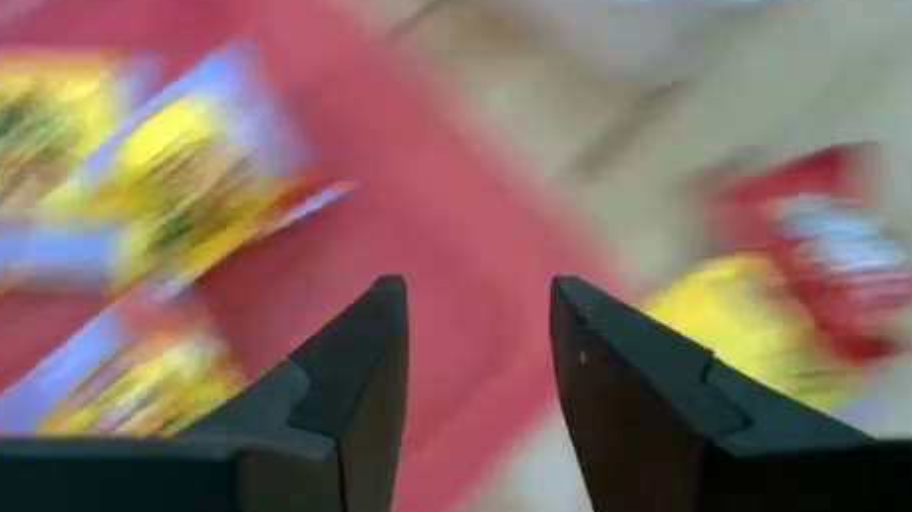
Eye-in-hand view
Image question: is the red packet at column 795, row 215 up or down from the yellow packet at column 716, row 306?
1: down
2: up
2: up

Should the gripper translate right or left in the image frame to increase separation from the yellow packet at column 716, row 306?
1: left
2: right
1: left

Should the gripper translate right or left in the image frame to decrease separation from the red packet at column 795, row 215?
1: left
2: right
2: right

